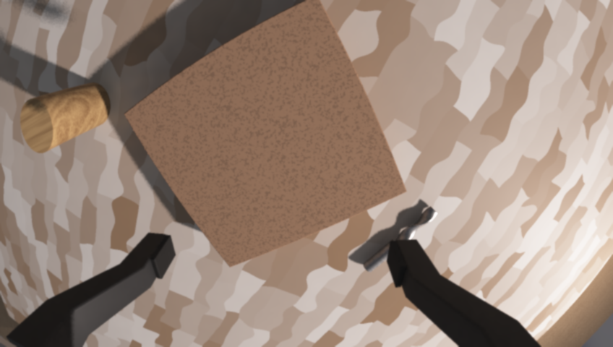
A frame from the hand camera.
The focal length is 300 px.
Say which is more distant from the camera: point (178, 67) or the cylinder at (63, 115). Point (178, 67)
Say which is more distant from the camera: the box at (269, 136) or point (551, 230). Point (551, 230)
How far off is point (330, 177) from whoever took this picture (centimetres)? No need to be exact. Approx. 21 cm
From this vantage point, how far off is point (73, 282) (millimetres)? Approx. 302 mm
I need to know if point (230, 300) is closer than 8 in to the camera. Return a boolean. False
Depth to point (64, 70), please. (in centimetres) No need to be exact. Approx. 20 cm
